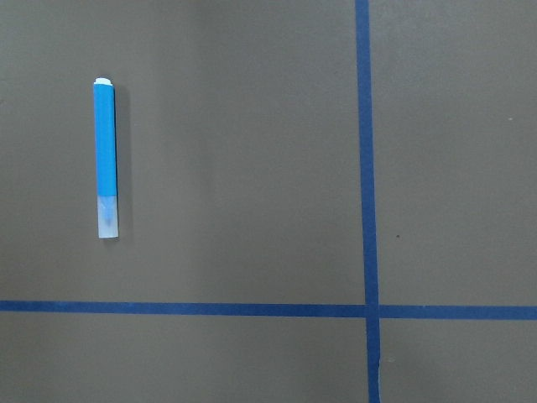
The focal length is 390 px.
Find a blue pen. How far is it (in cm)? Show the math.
Position in the image: (103, 88)
Endpoints: (103, 78), (108, 237)
Size in the image = sqrt((108 - 103)^2 + (237 - 78)^2) = 159 px
Real size ≈ 13.4 cm
Depth = focal length * real size / size in the image = 390 * 13.4 / 159 = 32.9 cm
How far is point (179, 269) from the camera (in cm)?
32.5
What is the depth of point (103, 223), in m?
0.326
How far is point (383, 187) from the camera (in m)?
0.294
